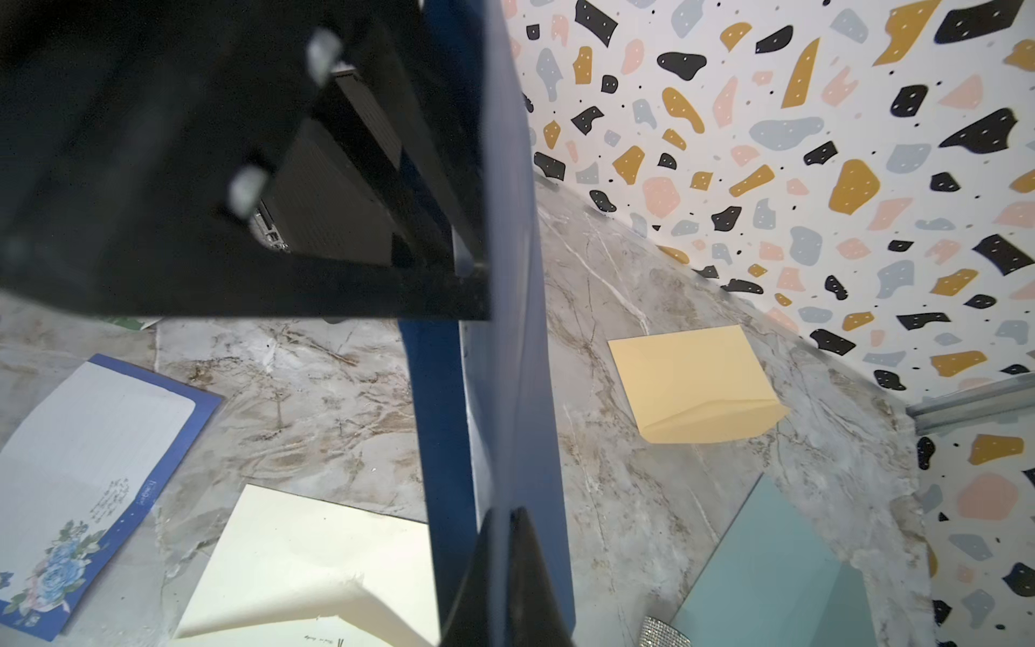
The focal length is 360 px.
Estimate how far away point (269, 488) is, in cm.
31.2
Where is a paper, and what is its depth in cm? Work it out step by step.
Pixel: (698, 392)
Opposite edges: (692, 330), (706, 442)
Size in pixels = √((706 - 692)² + (442 - 330)²) = 113 px
Actual size ≈ 13.9 cm
Distance = focal length × actual size / size in pixels = 360 × 13.9 / 113 = 44.3 cm
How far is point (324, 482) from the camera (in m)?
0.32
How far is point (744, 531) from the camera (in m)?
0.39
